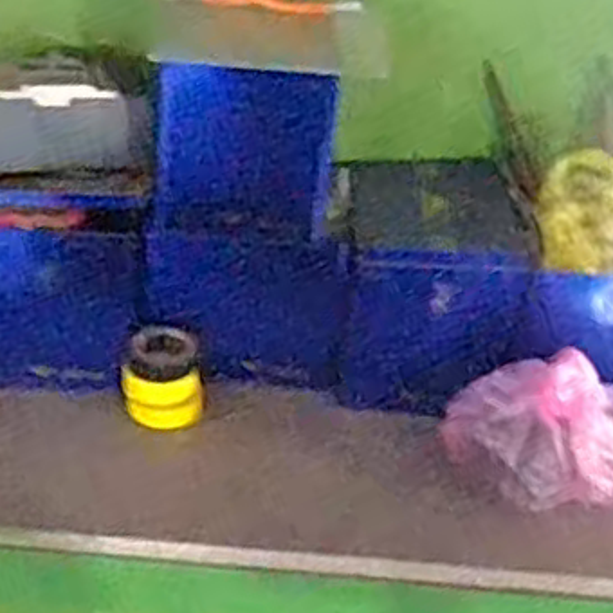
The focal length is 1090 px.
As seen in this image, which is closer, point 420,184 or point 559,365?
point 559,365

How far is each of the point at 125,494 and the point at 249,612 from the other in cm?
48.9

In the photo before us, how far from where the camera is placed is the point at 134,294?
31.60 inches

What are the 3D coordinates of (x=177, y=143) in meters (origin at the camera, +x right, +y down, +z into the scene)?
(-0.089, -0.113, 0.755)

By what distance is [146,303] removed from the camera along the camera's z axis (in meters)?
0.806

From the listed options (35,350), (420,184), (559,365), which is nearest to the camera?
(559,365)

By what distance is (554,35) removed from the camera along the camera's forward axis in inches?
34.54

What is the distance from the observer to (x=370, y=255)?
818 millimetres

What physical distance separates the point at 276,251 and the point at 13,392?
0.227 m

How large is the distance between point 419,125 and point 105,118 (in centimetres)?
26.7

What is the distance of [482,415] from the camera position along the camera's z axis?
2.495 ft

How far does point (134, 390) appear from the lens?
824mm

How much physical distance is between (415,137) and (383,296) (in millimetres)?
158

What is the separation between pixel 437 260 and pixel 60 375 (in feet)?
0.970

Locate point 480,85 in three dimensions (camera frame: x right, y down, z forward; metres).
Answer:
(0.142, -0.181, 0.890)

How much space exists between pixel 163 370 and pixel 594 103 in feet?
1.362

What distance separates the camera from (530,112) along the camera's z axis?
903mm

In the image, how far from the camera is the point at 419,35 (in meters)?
0.875

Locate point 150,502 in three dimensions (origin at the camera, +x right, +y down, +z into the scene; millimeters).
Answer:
(-122, 153, 848)

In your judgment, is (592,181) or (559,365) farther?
(592,181)

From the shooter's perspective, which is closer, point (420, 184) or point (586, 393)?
point (586, 393)

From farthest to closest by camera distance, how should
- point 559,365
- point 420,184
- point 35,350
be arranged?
point 420,184 > point 35,350 > point 559,365

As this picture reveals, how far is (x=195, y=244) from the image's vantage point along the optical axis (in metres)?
0.789
